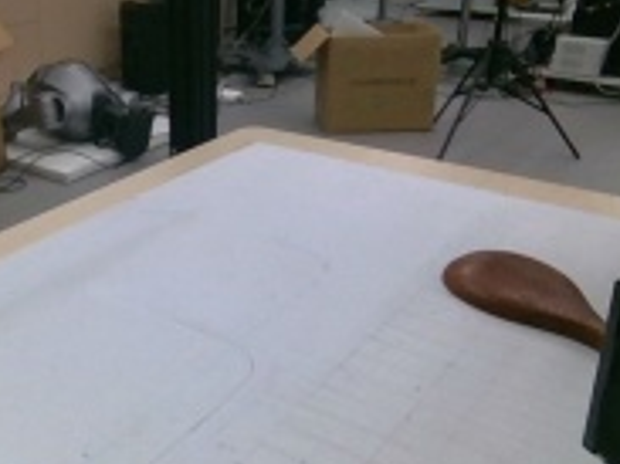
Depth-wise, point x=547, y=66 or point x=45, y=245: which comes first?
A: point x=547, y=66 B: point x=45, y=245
B

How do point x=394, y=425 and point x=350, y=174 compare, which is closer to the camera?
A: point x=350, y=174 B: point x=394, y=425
B

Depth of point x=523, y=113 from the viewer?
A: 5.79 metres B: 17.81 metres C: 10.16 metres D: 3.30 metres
D

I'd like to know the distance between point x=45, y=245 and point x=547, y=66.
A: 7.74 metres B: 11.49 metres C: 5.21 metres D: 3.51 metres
D

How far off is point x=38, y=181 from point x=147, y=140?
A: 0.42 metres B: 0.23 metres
A

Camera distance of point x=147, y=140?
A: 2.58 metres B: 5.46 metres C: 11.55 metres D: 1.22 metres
A

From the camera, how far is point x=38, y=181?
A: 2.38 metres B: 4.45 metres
A

